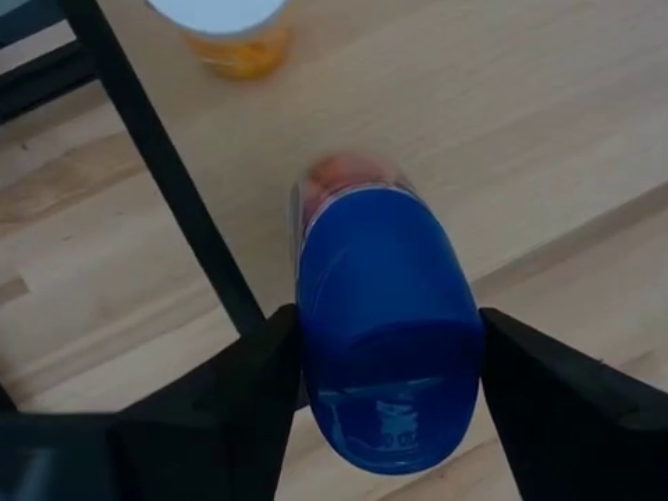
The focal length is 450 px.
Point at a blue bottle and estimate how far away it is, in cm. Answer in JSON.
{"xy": [386, 334], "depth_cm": 8.8}
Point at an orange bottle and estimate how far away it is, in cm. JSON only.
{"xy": [235, 27], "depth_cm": 11.3}
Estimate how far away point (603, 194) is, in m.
0.203
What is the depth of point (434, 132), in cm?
18.9
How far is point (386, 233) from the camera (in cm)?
10.6
